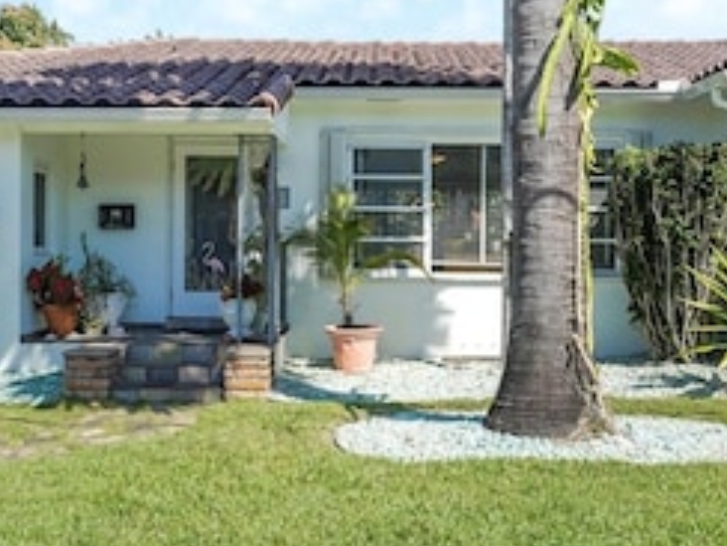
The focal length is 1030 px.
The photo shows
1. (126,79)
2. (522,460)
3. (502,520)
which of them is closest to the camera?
(502,520)

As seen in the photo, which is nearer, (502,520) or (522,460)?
(502,520)

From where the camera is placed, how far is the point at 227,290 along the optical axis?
1363 centimetres

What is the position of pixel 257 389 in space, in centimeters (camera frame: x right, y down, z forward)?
(-118, 130, 1189)

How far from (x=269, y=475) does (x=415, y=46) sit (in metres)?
12.2

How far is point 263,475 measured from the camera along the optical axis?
25.9 feet

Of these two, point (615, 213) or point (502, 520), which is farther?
point (615, 213)

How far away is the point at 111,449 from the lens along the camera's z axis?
9.23m

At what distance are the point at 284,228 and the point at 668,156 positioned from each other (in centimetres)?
526

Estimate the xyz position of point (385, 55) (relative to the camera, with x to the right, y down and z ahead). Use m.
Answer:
(0.40, -3.73, 17.39)

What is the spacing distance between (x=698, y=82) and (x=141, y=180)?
817 cm

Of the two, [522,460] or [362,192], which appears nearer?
[522,460]

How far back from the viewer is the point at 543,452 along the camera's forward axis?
338 inches

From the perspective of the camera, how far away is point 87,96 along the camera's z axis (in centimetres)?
1271

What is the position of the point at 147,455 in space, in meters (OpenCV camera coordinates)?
(-1.77, 1.49, 8.79)

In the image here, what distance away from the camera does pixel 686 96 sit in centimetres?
1382

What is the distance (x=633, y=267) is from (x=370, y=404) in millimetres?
4679

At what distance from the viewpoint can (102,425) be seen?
10630mm

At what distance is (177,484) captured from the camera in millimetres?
7733

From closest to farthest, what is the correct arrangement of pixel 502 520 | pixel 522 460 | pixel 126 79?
pixel 502 520 < pixel 522 460 < pixel 126 79

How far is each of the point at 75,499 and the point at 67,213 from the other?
8.82 metres

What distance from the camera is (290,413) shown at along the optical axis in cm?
1048

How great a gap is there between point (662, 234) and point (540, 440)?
16.7 feet
